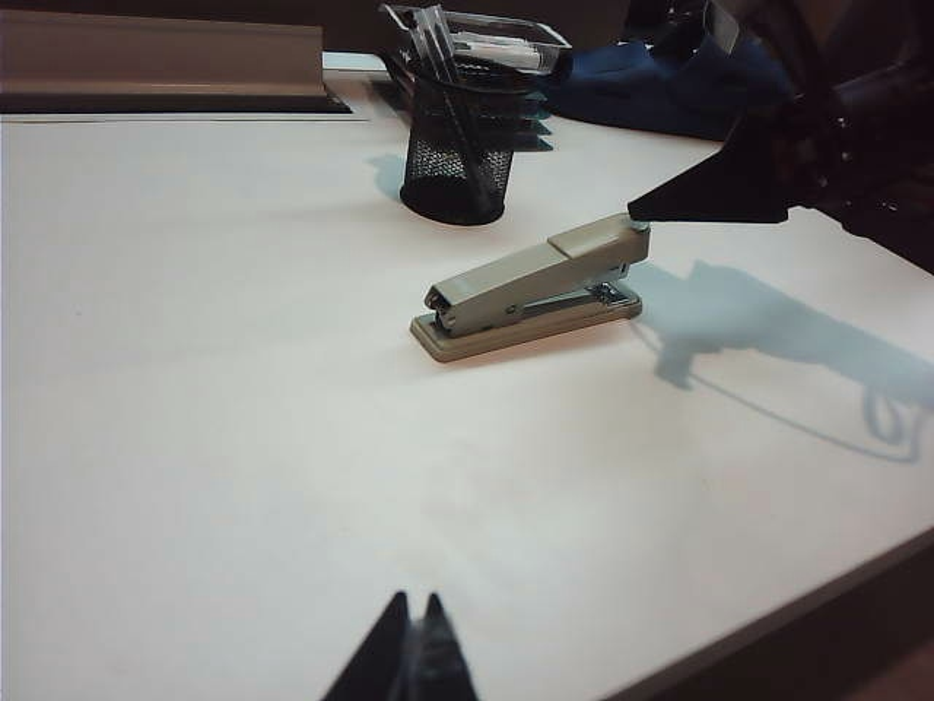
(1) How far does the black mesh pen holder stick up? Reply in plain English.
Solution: In this pose, the height of the black mesh pen holder is 94 mm.
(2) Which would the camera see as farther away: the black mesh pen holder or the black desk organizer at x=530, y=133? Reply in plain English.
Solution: In terms of distance to the camera, between the black mesh pen holder and the black desk organizer at x=530, y=133 the larger belongs to the black desk organizer.
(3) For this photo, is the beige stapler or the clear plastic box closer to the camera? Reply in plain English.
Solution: Of the beige stapler and the clear plastic box, the shallower in depth is the beige stapler.
